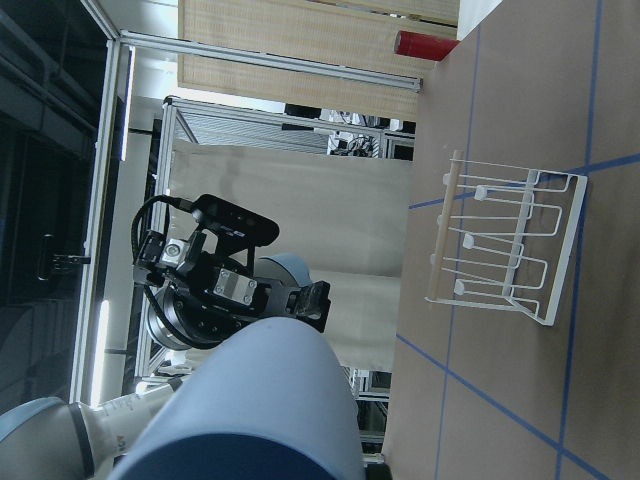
The z-distance from the camera to point (606, 236) is 0.61 meters.
The z-distance from the camera to point (473, 434) is 0.90 meters.
The z-distance from the camera to point (201, 295) is 0.44 meters.
The z-distance from the camera to point (186, 316) is 0.47 meters.
The z-distance from the camera to point (188, 162) is 1.96 meters.
The z-distance from the camera to point (226, 180) is 1.96 meters.
The straight-line distance between point (226, 180) and point (188, 162) is 0.18 meters.
